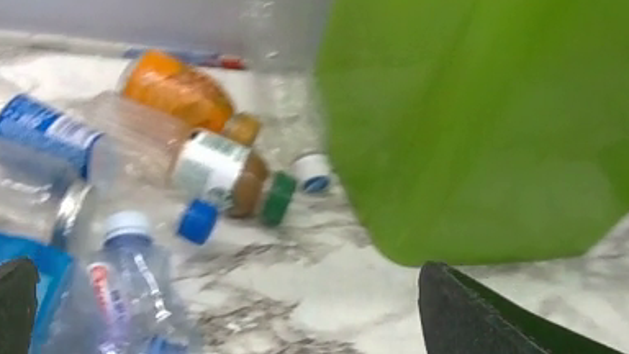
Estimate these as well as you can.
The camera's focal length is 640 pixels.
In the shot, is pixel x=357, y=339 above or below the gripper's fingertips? below
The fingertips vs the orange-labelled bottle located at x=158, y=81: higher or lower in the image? lower
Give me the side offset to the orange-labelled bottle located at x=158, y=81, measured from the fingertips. left: 72 mm
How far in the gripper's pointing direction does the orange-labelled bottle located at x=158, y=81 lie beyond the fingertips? about 321 mm
